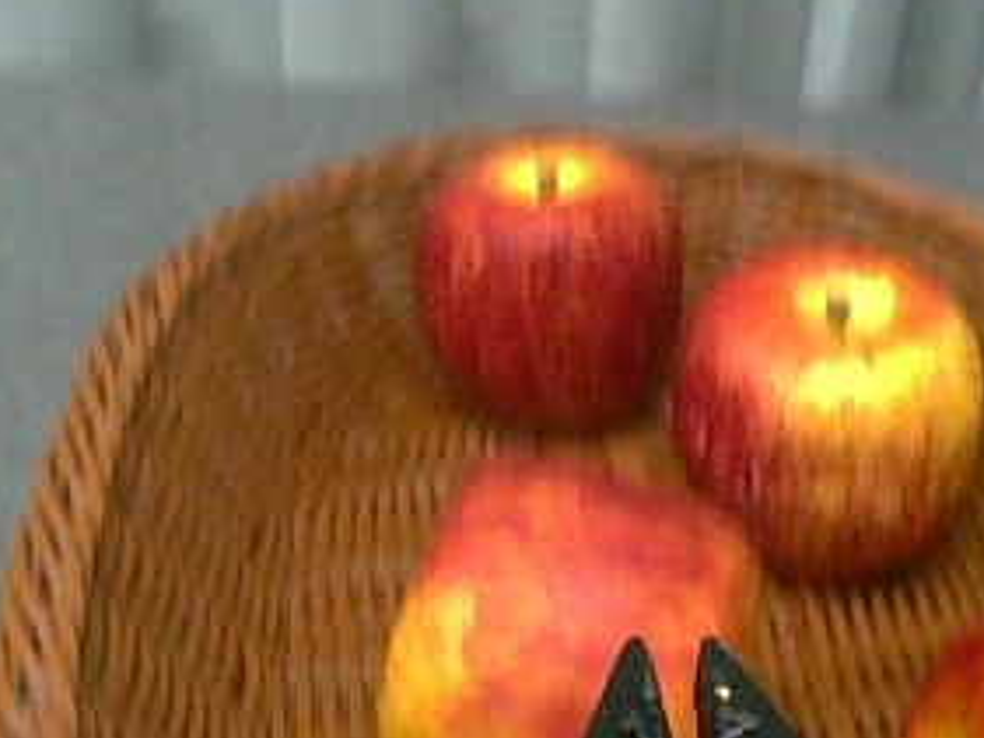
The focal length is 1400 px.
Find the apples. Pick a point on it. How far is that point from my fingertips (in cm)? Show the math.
Where the fingertips would meet: pixel (639, 661), depth ≈ 10.2 cm
Apples: pixel (828, 403), depth ≈ 29.0 cm
Ahead = object depth - fingertip depth = 29.0 - 10.2 = 18.8 cm
Right of the fingertips ≈ 5.6 cm
Down from the fingertips ≈ -1.4 cm
Total distance = √(ahead² + right² + down²) = √(18.8² + 5.6² + (-1.4)²) = 19.7 cm
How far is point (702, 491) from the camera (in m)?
0.315
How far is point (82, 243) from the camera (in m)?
0.501
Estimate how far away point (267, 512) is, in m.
0.335
